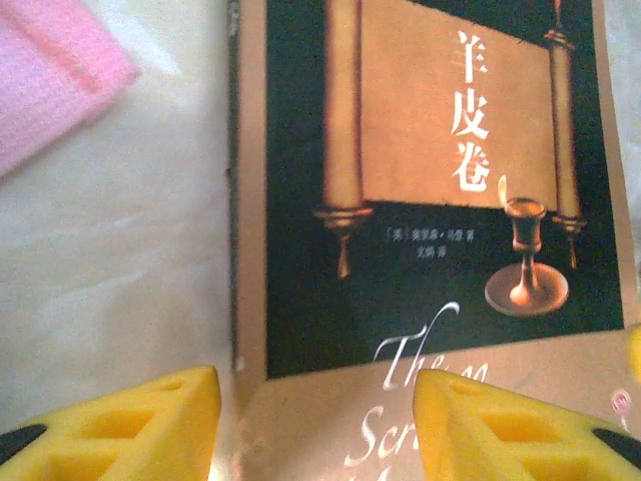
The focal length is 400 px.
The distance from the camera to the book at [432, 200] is 11 cm.
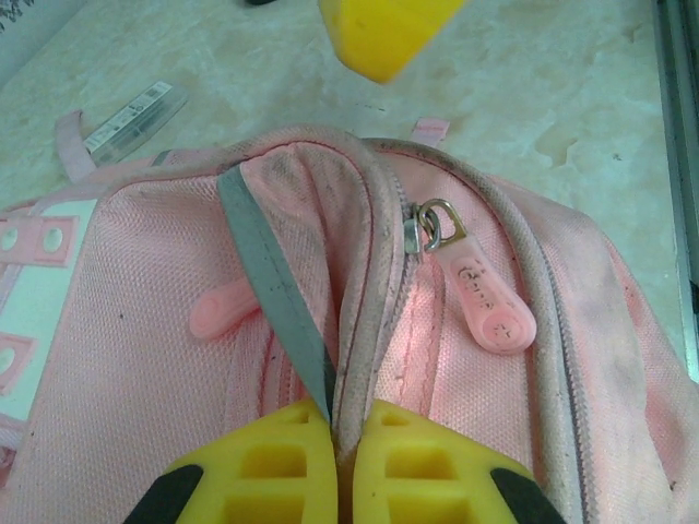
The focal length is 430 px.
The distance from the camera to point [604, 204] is 29 cm.
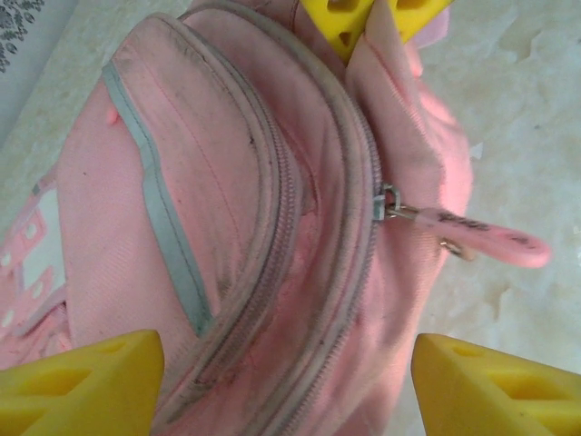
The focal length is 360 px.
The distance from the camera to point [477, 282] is 24 cm.
